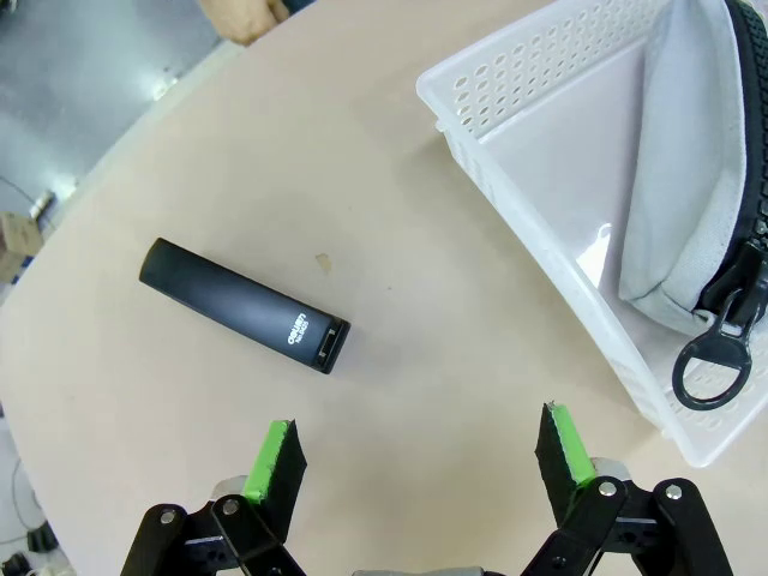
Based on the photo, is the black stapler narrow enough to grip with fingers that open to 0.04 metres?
yes
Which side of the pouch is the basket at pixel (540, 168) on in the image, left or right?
left
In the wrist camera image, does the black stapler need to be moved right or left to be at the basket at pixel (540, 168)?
right
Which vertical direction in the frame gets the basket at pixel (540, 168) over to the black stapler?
down
